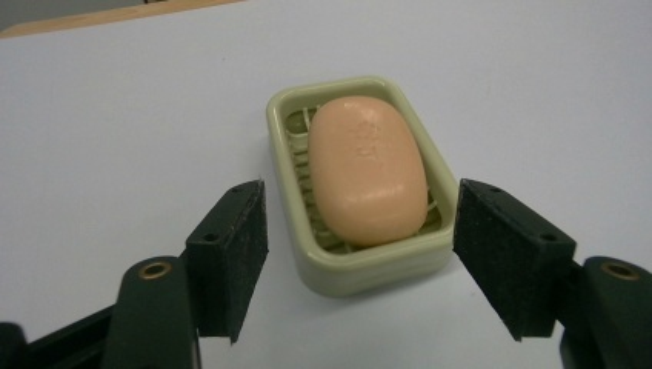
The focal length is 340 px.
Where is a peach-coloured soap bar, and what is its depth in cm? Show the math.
Pixel: (368, 174)
Edge pixels: (312, 180), (420, 159)
Size in the image = sqrt((420 - 312)**2 + (180 - 159)**2) = 110 px
Actual size ~ 5.6 cm
Depth = focal length * actual size / size in the image = 340 * 5.6 / 110 = 17.3 cm
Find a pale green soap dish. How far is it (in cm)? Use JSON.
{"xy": [343, 269], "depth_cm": 14.7}
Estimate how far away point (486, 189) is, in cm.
9.0
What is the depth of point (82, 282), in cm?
16.9
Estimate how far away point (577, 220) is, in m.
0.194
